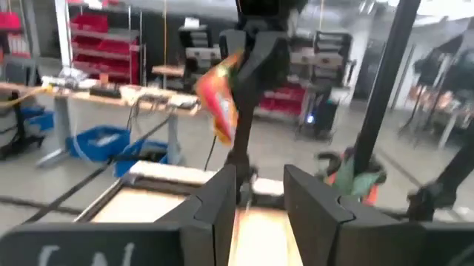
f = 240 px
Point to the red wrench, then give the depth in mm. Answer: I don't see a red wrench.
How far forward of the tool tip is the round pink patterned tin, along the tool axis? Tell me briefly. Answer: I can't answer that: there isn't a round pink patterned tin in the photo.
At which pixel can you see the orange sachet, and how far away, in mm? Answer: (221, 104), 166 millimeters
